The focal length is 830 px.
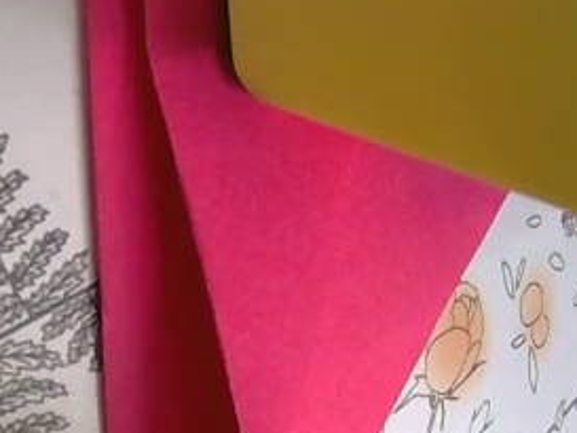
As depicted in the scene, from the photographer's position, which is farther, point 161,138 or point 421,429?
point 421,429

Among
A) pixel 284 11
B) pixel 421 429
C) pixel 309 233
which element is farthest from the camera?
pixel 421 429

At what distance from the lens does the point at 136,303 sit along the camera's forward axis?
0.084 meters

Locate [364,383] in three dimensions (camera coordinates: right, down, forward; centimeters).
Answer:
(1.0, 2.3, 11.2)

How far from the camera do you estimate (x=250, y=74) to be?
7.8 centimetres

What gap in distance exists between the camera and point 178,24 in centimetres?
8.6

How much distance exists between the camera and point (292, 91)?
7.5 cm

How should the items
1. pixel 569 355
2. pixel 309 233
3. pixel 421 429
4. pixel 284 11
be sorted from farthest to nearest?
pixel 569 355 → pixel 421 429 → pixel 309 233 → pixel 284 11

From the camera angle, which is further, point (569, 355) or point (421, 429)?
point (569, 355)

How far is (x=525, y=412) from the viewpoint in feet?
0.497

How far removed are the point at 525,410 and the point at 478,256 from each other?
1.32 inches

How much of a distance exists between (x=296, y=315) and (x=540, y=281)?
7.2cm

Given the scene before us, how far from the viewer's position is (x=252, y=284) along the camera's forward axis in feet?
0.305

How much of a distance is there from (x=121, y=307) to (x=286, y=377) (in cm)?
2.5

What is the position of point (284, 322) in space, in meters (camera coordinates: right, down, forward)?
(-0.001, 0.013, 0.097)

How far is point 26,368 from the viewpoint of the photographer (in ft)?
0.250

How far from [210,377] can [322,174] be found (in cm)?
2.8

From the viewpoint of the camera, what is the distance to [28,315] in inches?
3.01

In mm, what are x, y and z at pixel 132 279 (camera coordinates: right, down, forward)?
(-16, 7, 84)

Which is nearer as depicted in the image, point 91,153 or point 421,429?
point 91,153

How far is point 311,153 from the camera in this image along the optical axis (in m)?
0.098

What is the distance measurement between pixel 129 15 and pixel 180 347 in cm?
3.5
